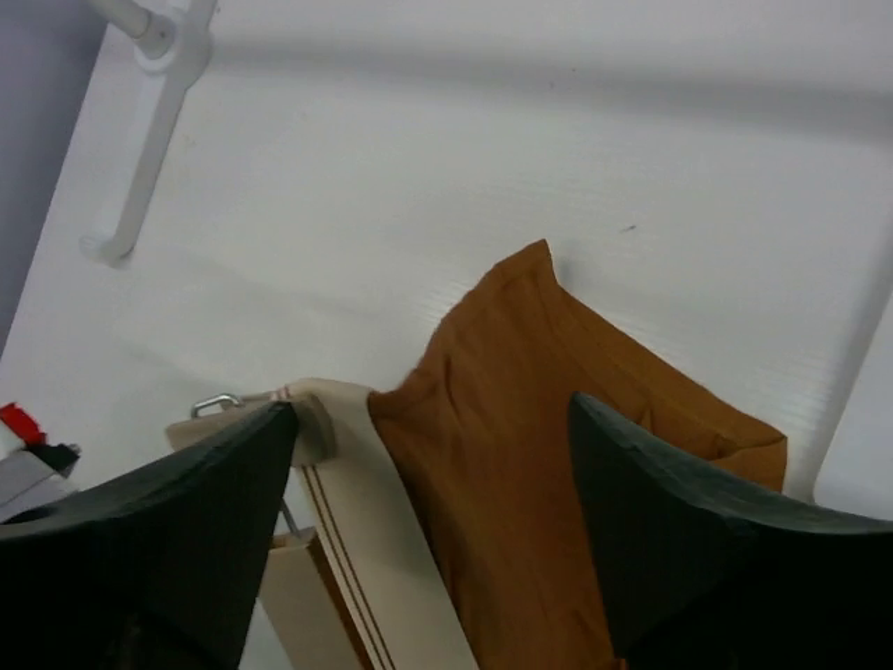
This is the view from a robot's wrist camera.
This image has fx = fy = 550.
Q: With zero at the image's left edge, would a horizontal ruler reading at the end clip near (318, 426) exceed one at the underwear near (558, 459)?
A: no
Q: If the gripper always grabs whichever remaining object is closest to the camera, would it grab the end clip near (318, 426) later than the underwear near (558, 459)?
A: no
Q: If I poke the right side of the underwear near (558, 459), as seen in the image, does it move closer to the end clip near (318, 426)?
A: yes
